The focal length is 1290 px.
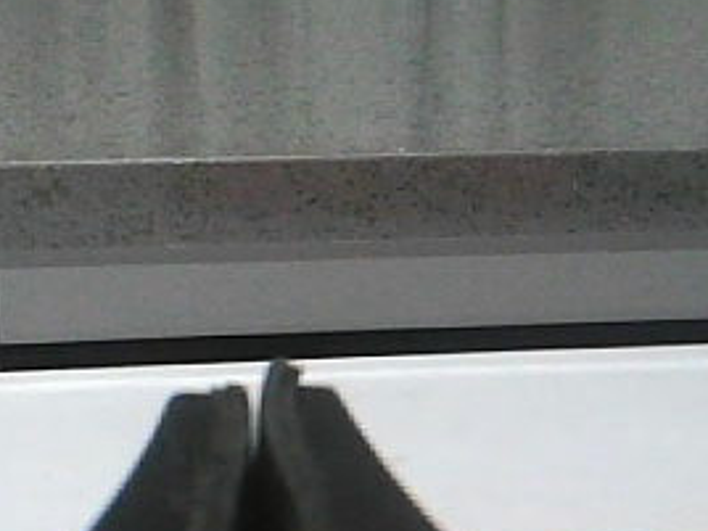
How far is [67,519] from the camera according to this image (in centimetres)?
47.2

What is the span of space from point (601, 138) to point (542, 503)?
0.172 m

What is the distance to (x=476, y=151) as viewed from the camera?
1.844ft

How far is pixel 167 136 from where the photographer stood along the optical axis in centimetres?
56.6

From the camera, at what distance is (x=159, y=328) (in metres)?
0.583

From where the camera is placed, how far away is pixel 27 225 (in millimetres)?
540

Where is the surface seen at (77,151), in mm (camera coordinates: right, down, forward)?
(-118, -48, 543)

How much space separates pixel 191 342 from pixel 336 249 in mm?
81

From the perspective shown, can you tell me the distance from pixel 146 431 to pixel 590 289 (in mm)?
218

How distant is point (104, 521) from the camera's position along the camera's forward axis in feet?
0.300

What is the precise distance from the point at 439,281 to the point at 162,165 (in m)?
0.142

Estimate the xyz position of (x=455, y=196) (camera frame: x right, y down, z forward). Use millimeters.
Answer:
(44, -30, 567)

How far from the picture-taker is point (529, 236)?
581 millimetres

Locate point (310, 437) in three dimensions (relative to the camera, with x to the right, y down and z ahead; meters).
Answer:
(-0.004, 0.014, 0.106)

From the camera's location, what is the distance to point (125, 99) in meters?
0.614

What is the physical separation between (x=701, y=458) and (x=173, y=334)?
0.229 meters

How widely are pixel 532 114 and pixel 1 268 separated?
0.254 m

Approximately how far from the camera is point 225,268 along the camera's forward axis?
57.4 cm
